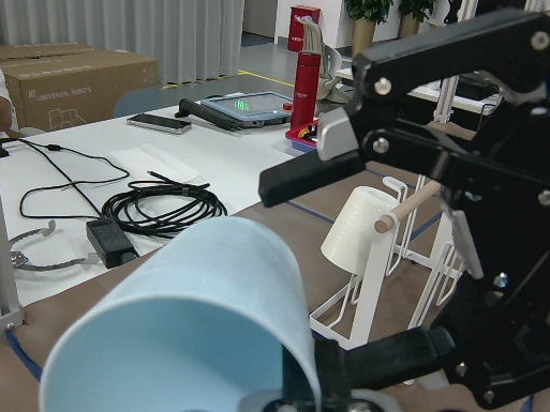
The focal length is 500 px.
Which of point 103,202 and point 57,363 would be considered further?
point 103,202

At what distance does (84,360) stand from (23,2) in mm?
3744

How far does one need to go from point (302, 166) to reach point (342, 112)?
22mm

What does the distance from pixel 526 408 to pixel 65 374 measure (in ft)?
1.676

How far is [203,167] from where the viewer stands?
3.748ft

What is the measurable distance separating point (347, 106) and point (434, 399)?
1.432 ft

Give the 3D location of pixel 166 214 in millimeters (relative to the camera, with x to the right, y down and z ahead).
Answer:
(-194, 15, 892)

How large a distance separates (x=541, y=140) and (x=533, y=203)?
0.021 m

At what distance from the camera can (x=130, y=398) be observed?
0.516 ft

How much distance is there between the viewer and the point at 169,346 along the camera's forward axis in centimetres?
17.2

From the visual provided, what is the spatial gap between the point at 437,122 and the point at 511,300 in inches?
48.45

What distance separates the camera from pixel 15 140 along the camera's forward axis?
1174 millimetres

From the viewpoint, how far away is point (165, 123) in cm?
136.0

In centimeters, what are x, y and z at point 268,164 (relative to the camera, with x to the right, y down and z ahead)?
(-1.5, -10.1, 119.4)

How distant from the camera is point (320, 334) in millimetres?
575

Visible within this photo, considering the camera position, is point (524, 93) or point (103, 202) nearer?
point (524, 93)

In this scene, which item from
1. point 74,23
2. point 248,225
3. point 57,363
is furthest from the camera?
point 74,23

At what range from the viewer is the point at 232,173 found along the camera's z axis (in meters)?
1.125

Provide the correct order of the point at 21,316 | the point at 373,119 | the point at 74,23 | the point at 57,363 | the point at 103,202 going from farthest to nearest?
the point at 74,23
the point at 103,202
the point at 21,316
the point at 373,119
the point at 57,363

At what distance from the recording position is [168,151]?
3.956 feet

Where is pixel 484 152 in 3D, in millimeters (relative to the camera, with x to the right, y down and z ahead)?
(69, -18, 164)

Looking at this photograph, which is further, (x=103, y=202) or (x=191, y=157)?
(x=191, y=157)

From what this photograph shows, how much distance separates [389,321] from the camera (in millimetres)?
608
